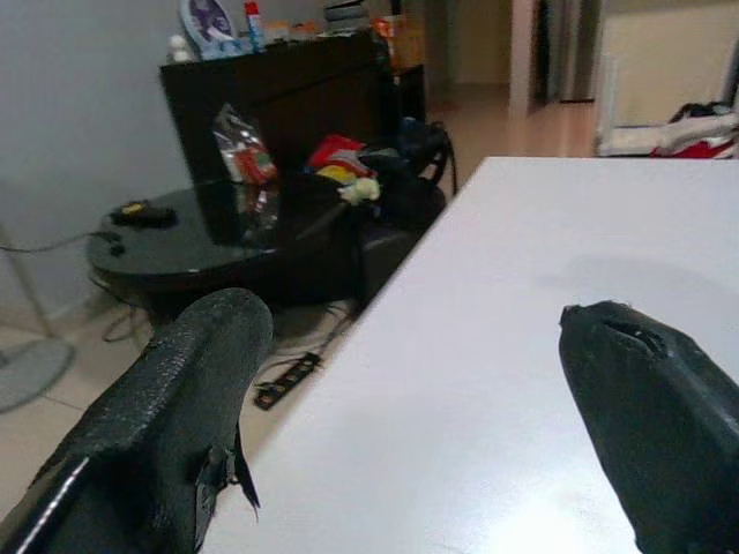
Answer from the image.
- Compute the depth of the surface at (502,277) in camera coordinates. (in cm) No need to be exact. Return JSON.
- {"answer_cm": 41}
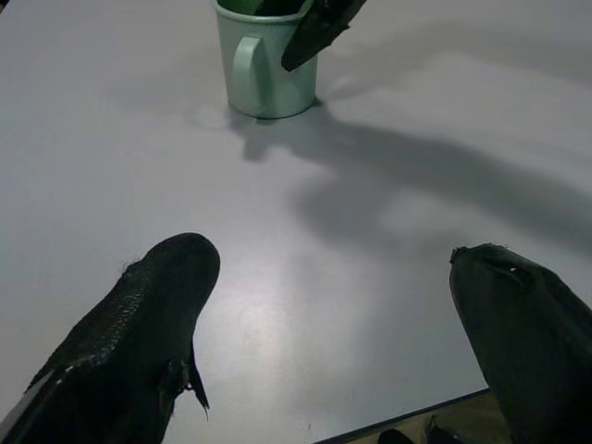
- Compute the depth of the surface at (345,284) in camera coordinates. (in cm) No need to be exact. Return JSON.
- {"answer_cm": 21}
